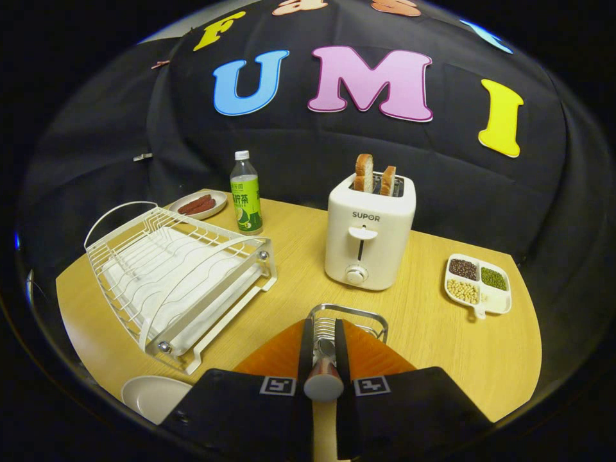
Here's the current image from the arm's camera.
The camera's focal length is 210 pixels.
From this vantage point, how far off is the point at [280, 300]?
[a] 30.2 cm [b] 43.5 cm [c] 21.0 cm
a
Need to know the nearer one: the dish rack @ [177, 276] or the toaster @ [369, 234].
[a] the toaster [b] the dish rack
a
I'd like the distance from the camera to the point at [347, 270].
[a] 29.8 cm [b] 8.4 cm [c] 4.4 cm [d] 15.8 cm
a
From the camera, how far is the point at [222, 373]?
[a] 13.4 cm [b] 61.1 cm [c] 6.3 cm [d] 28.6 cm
c
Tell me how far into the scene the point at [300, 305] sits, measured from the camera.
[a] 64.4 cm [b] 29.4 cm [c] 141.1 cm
b
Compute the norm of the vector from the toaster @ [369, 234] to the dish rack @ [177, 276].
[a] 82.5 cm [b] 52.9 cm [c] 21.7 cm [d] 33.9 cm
d
